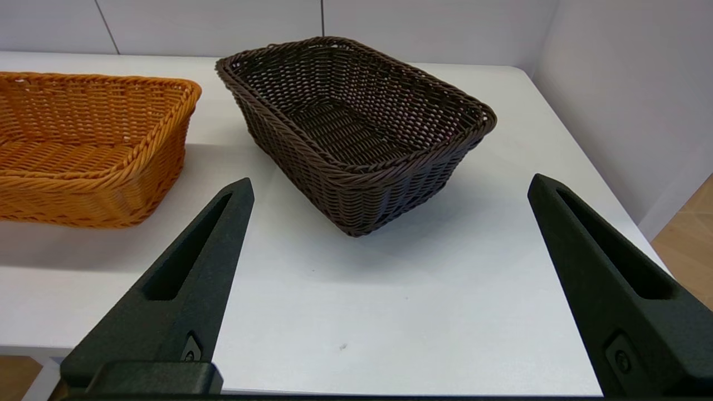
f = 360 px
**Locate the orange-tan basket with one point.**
<84, 145>

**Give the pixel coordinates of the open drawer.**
I don't see any open drawer in this image.

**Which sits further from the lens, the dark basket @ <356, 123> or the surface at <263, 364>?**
The dark basket @ <356, 123>.

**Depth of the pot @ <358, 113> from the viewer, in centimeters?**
No pot in view, so I can't say.

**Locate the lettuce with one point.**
The camera can't see the lettuce from here.

